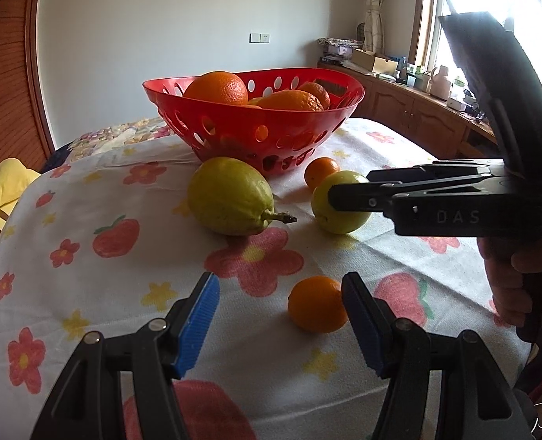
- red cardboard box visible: No
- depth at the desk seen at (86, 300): 13.1 cm
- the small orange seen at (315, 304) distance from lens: 12.0 cm
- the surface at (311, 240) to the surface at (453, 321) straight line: 13.2 cm
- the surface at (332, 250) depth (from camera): 18.1 cm
